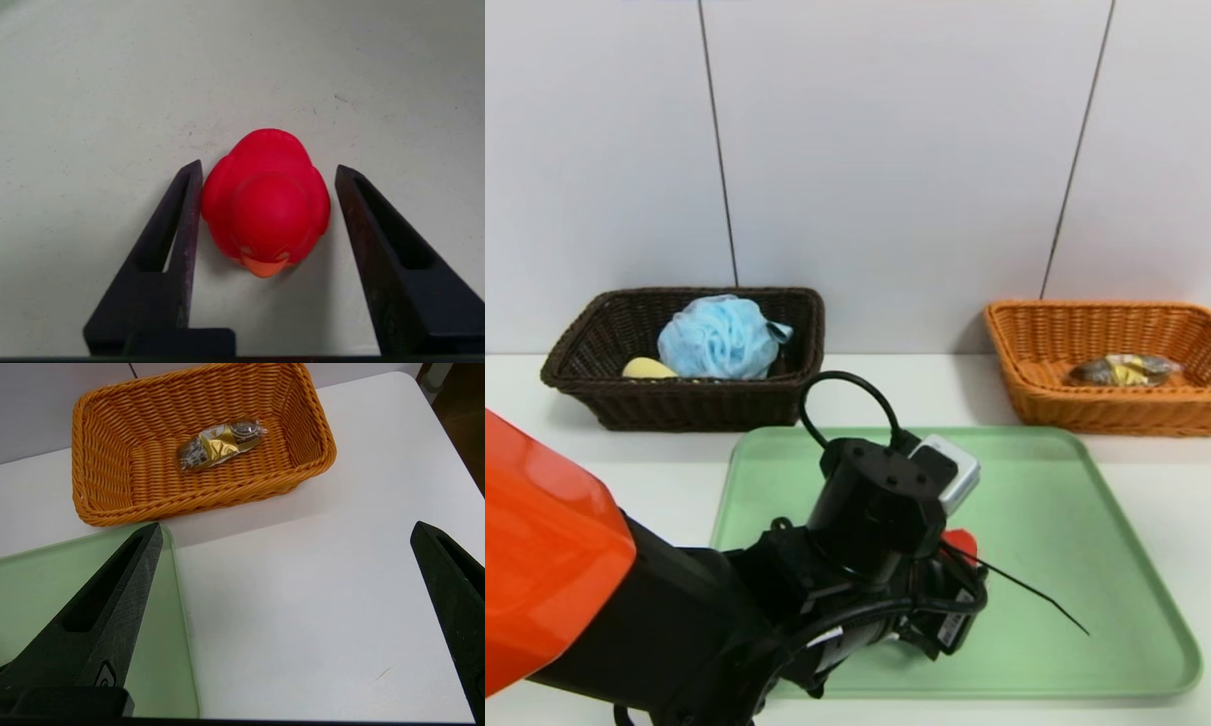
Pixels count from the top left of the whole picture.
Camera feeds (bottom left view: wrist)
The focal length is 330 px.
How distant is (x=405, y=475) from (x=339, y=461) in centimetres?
9.2

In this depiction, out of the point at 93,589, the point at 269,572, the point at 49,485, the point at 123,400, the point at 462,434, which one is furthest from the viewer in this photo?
the point at 462,434

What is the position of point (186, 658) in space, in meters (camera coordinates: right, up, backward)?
(-0.063, -0.130, -0.375)

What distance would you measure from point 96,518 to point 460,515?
44.5 centimetres

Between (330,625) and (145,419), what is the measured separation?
0.37 meters

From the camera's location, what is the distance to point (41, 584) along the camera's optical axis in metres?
0.43

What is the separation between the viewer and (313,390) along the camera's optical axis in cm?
39.7

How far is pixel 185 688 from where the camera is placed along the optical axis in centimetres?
36.3

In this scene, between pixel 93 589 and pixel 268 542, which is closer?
pixel 93 589

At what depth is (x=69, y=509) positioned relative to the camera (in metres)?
0.47

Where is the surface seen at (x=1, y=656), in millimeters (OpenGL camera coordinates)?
(-286, -133, -398)

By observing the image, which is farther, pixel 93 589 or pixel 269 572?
pixel 269 572

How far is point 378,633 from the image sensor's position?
1.196ft

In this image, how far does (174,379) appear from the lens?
0.43 meters

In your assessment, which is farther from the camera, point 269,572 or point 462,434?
point 462,434

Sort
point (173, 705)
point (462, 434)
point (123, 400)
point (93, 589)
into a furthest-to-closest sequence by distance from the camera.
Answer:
point (462, 434), point (123, 400), point (173, 705), point (93, 589)

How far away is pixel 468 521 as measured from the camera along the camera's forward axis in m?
0.41

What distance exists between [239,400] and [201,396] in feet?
0.17

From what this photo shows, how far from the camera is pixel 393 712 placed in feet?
1.09

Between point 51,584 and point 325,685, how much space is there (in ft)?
1.17

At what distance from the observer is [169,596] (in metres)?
0.41

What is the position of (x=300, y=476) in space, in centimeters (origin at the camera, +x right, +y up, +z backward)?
(6.3, 7.4, -35.6)

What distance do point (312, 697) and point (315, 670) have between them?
0.091 ft
